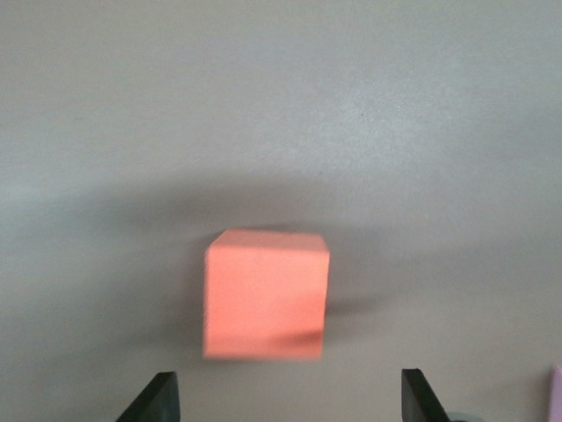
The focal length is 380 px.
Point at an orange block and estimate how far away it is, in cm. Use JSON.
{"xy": [265, 275], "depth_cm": 19.8}
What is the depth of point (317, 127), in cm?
24.2
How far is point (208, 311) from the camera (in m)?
0.201
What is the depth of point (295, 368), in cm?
27.0
